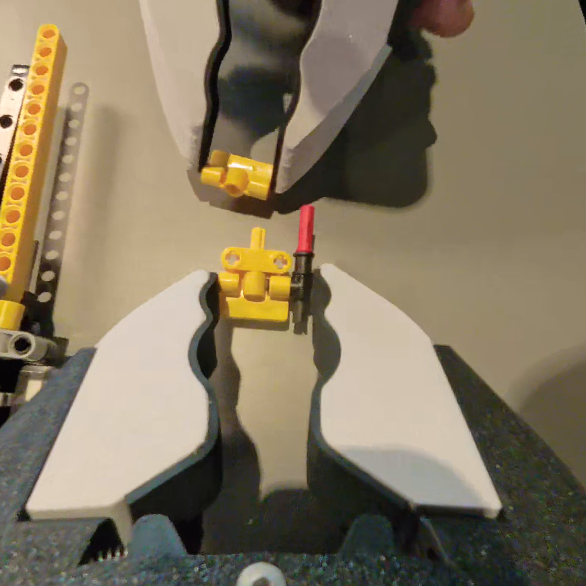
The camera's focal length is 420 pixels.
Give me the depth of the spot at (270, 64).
Roughly 18.3 centimeters.

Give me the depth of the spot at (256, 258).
Roughly 14.0 centimeters.

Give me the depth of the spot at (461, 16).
Roughly 13.5 centimeters.

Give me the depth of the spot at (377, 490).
Roughly 6.5 centimeters.

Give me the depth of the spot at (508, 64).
Roughly 19.2 centimeters.

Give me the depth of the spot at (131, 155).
Roughly 16.5 centimeters.

